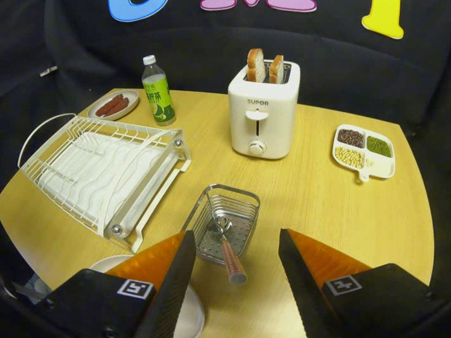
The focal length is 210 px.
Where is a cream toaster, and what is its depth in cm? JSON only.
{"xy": [262, 100], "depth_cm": 31.0}
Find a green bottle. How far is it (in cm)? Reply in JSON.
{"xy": [155, 83], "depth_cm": 41.5}
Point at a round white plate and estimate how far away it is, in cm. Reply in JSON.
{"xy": [110, 262], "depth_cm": 21.4}
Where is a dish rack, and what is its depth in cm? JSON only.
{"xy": [104, 167], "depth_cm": 39.1}
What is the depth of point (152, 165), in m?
0.297
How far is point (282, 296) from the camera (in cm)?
20.1
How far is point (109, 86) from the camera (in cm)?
78.9
